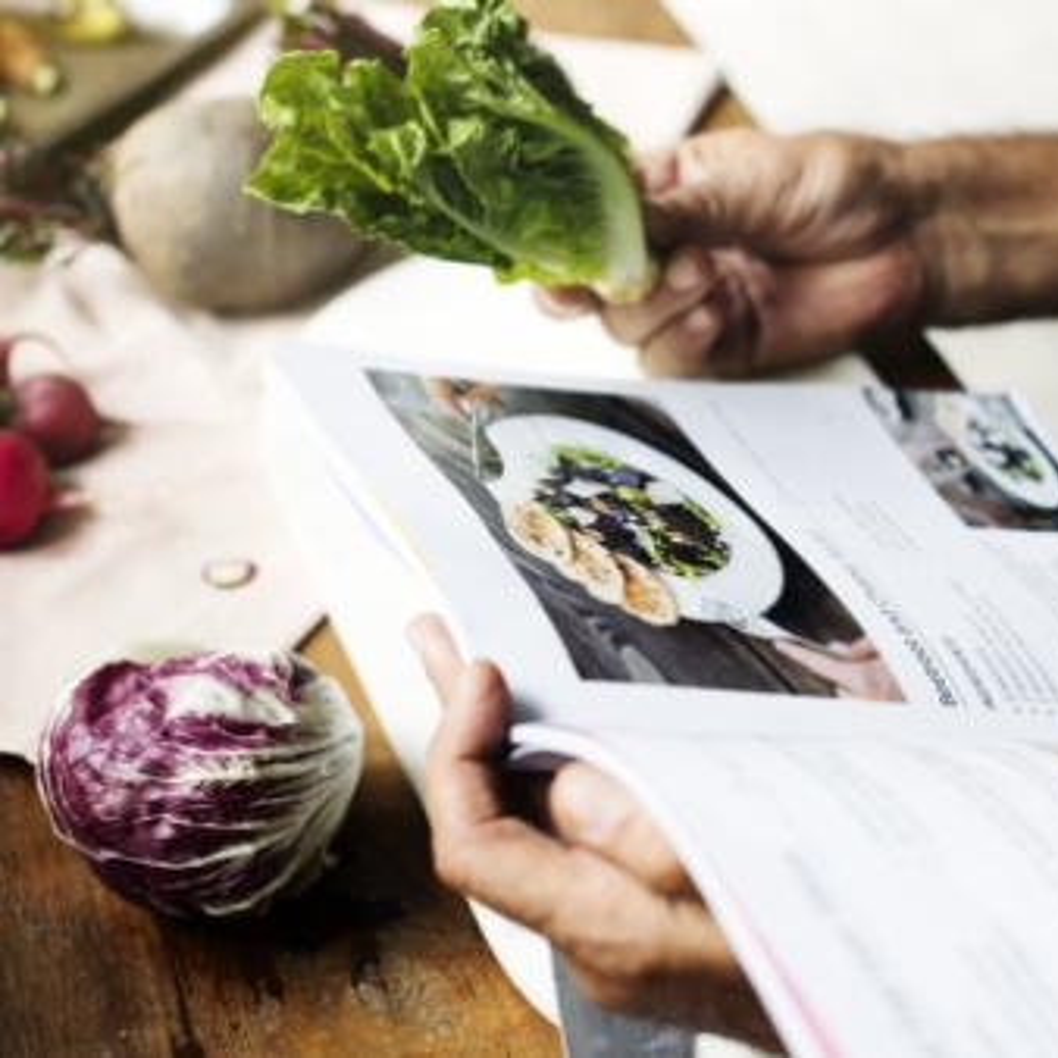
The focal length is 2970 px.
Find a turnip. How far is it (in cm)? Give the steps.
Location: (214, 214)
Opposite edges: (126, 136), (311, 295)
Apparent size = sqrt((311 - 126)**2 + (295 - 136)**2) = 244 px
Actual size ~ 7.7 cm
Distance from the camera = focal length * actual size / apparent size = 2970 * 7.7 / 244 = 93.7 cm
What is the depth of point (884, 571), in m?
0.805
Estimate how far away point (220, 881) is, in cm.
71.0
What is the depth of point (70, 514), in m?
0.852
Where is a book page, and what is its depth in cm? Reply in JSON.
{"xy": [784, 555], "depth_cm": 79.6}
